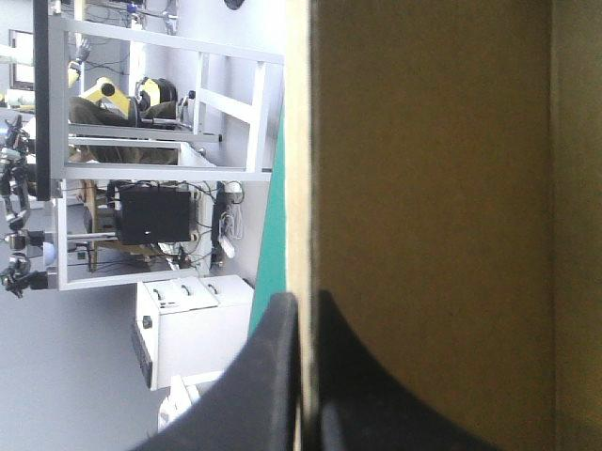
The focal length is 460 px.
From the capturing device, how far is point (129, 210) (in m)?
2.75

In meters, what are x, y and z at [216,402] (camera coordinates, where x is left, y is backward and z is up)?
(0.012, -0.071, -0.031)

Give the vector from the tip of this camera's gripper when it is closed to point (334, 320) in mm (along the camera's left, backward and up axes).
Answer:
(-6, 22, 7)

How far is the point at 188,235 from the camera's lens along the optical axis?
2.93 meters

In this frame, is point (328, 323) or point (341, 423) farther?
point (328, 323)

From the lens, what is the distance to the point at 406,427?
0.06 m

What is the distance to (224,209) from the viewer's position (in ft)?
9.32

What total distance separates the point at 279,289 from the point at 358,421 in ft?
1.87

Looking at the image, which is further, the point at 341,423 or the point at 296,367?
the point at 296,367

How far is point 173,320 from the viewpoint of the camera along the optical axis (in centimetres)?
232.6

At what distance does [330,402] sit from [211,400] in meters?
0.02

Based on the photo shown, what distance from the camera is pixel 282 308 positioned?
0.341 ft

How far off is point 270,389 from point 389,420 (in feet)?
0.07

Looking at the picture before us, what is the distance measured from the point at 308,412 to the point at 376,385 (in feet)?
0.05

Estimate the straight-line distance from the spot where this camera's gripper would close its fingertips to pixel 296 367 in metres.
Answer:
0.03

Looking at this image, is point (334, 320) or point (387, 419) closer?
point (387, 419)

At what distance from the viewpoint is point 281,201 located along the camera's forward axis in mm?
602

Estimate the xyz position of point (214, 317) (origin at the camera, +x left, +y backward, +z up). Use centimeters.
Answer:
(42.9, -242.7, -59.9)

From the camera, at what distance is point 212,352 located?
2.45m

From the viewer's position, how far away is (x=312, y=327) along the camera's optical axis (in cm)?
9.3

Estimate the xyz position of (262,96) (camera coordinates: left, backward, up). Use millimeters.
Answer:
(148, -2002, 458)
